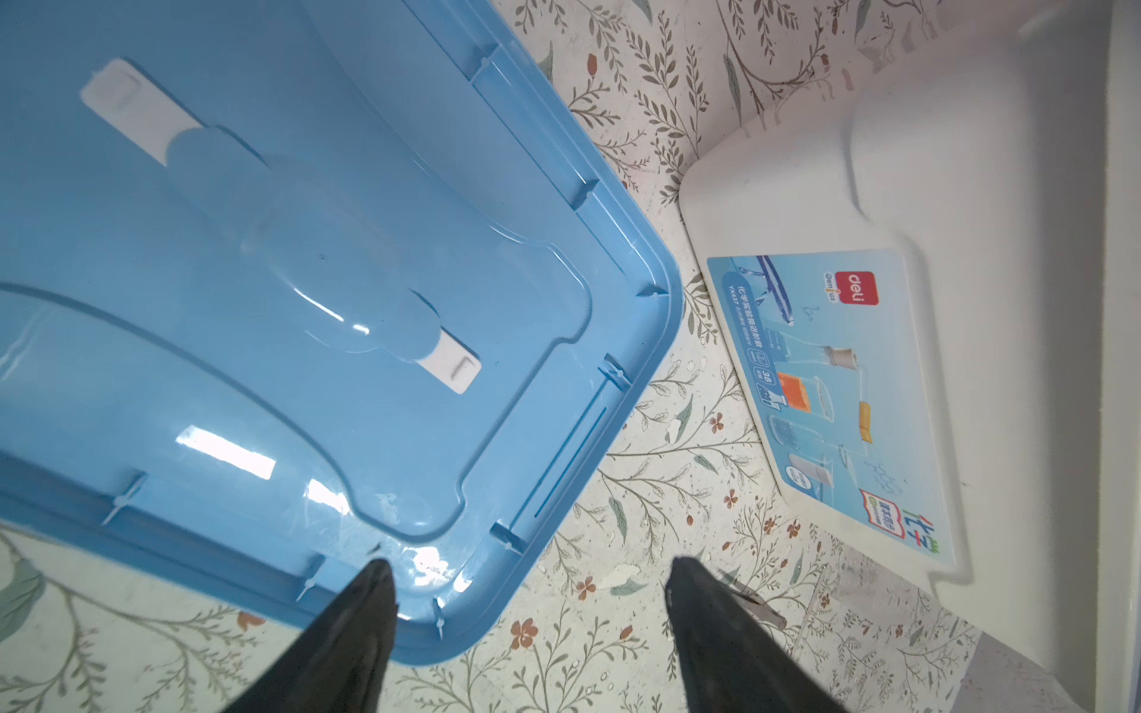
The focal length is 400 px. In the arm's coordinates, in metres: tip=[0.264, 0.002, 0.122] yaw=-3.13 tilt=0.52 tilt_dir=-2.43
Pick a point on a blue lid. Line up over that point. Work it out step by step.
Blue lid: at (247, 246)
Going straight down, the gripper lands at: (438, 432)
Gap right in the image ~ -0.071 m
Gap up in the image ~ 0.080 m
Image right, in the arm's axes = (cos(yaw), sin(yaw)) = (cos(-3.13), sin(-3.13)) = (-1.000, -0.012)
Image up, in the arm's axes = (-sin(yaw), cos(yaw)) = (0.012, -1.000)
Move = gap right * image right + gap up * image up = -0.071 * (-1.000, -0.012) + 0.080 * (0.012, -1.000) = (0.072, -0.079) m
Goal = tip + move = (0.264, 0.002) + (0.072, -0.079) = (0.336, -0.077) m
Distance to move = sqrt(0.072**2 + (-0.079)**2) = 0.107 m
Lined up before moving (within 0.02 m)? 0.107 >= 0.02, so no
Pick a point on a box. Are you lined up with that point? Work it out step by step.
Box: at (828, 396)
Going straight down, the gripper lands at: (438, 432)
Gap right in the image ~ 0.201 m
Gap up in the image ~ 0.011 m
Image right, in the arm's axes = (cos(yaw), sin(yaw)) = (cos(-3.13), sin(-3.13)) = (-1.000, -0.012)
Image up, in the arm's axes = (-sin(yaw), cos(yaw)) = (0.012, -1.000)
Move = gap right * image right + gap up * image up = 0.201 * (-1.000, -0.012) + 0.011 * (0.012, -1.000) = (-0.201, -0.013) m
Goal = tip + move = (0.264, 0.002) + (-0.201, -0.013) = (0.063, -0.011) m
Distance to move = sqrt((-0.201)**2 + (-0.013)**2) = 0.201 m
Lined up (within 0.02 m)? 0.201 >= 0.02, so no
